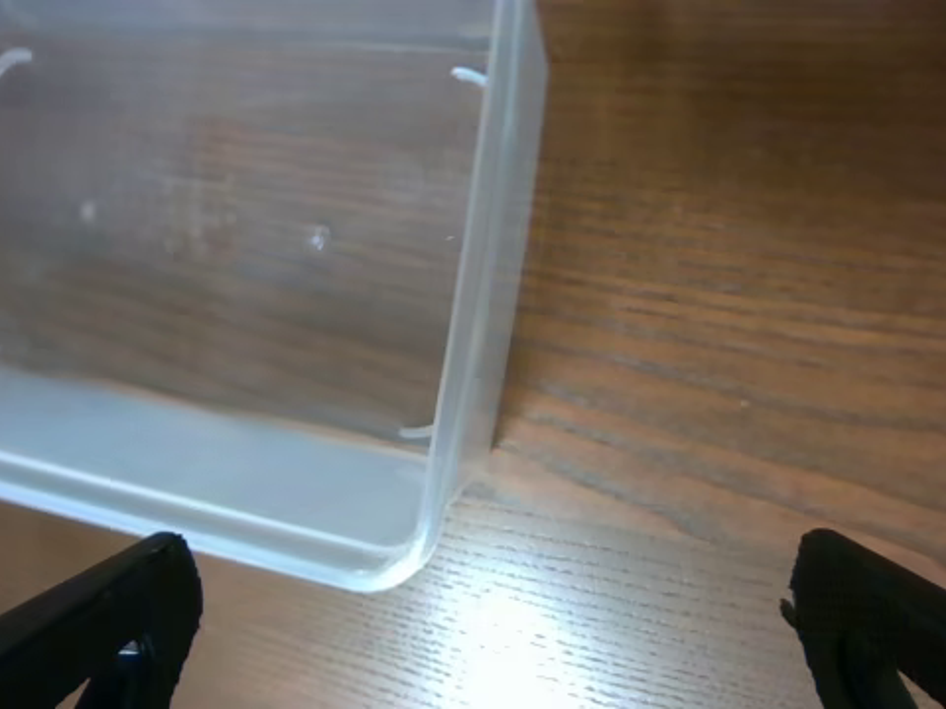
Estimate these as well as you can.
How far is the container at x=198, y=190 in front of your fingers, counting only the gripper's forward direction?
21.4 cm
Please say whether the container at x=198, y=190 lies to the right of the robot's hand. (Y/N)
N
